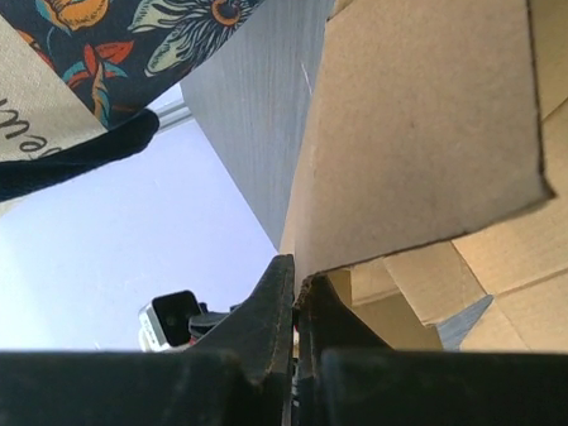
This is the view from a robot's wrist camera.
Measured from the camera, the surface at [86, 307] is 75.8 centimetres away.
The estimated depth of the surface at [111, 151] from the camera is 21.5 centimetres.
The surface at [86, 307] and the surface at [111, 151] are 61.1 centimetres apart.
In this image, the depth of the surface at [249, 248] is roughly 80.0 centimetres.
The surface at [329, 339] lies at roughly 8.7 centimetres from the camera.
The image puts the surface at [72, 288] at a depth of 76.7 centimetres.
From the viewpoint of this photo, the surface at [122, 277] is 77.6 centimetres away.
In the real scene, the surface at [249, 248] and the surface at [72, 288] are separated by 27.6 centimetres, point to point.
